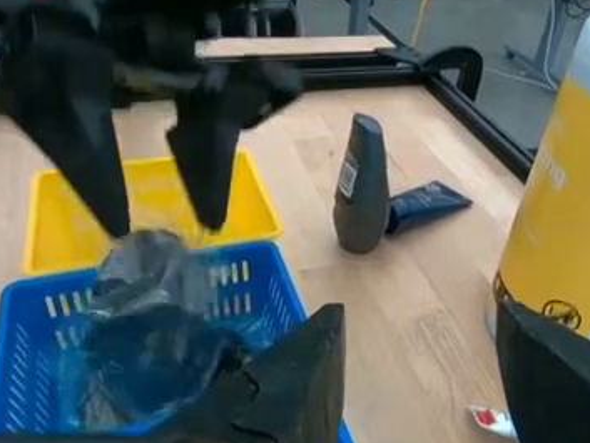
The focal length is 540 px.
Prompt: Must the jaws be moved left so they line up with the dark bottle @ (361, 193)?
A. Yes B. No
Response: A

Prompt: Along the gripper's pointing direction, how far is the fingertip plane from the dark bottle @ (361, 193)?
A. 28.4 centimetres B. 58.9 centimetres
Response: A

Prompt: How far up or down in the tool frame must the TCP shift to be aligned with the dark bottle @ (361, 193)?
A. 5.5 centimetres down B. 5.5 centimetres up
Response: A

